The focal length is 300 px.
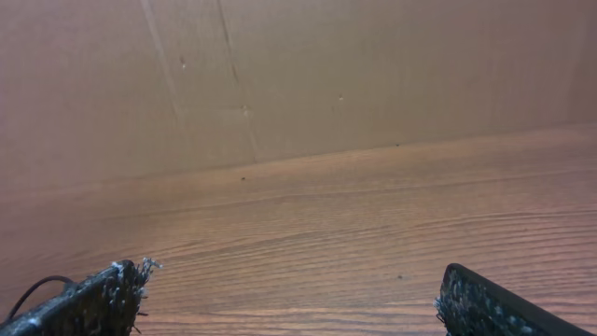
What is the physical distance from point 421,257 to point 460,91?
36.8 centimetres

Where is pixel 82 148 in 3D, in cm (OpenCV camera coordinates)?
(-48.5, -4.0, 68.2)

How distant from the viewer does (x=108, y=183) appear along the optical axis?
70.3 centimetres

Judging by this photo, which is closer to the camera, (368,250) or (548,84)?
(368,250)

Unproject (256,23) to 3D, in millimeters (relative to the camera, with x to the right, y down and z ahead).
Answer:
(-70, -256, 543)

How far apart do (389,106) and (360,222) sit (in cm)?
27.4

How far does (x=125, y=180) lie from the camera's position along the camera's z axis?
2.282ft

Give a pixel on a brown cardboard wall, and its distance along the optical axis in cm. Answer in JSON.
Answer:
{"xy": [298, 76], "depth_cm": 57.4}

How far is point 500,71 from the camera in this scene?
1.766 ft

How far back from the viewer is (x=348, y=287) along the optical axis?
1.036 ft

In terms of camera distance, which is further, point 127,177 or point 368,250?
point 127,177

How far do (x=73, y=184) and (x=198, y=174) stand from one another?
1.102 feet

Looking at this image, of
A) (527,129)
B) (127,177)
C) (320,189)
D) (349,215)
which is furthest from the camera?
(127,177)

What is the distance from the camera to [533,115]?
22.21 inches

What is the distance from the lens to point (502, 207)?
15.10 inches

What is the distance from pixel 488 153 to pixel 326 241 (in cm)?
33.6

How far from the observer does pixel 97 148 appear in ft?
2.226

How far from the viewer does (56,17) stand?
572 mm
